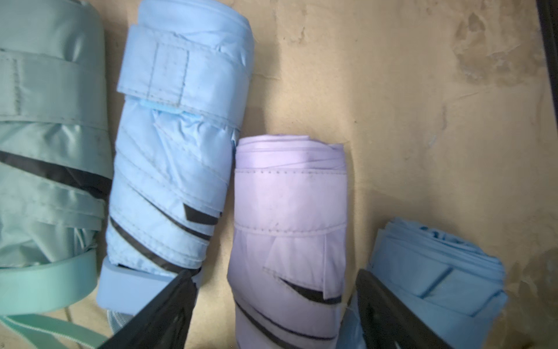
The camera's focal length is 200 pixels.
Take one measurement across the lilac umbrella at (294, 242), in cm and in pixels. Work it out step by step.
Actual span ≈ 6.0 cm
Edge pixels: (233, 241), (346, 244)
Apparent span = √((346 − 233)² + (244 − 241)²) = 113 px
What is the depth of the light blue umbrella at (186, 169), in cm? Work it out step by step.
Actual span ≈ 5.6 cm
Edge pixels: (116, 156), (229, 177)
Apparent span = √((229 − 116)² + (177 − 156)²) = 115 px
Depth = focal length × actual span ÷ apparent span = 200 × 5.6 ÷ 115 = 9.7 cm
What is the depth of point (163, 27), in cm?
9.0
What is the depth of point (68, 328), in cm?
11.8
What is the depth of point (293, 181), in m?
0.094
